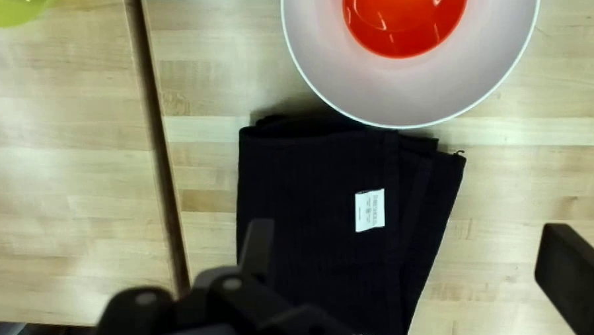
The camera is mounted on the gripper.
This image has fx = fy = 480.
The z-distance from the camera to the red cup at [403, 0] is 37.1 centimetres.
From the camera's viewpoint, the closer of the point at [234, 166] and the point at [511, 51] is the point at [511, 51].
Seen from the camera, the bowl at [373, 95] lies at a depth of 40.0 centimetres.
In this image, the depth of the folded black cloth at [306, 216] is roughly 44.6 centimetres.
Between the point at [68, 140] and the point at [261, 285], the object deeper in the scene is the point at [68, 140].
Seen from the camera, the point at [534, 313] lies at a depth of 50.8 centimetres.
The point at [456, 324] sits 52.7 centimetres from the camera.
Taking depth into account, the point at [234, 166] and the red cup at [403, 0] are 22.2 centimetres apart.
